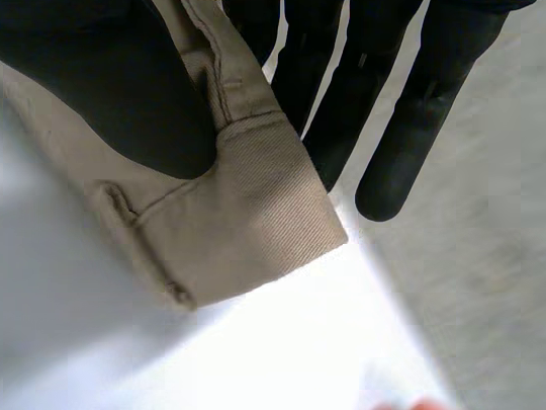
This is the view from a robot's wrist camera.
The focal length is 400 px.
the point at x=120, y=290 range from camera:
19 cm
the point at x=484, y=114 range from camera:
51 cm
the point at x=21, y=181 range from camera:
17 cm
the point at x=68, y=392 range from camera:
15 cm
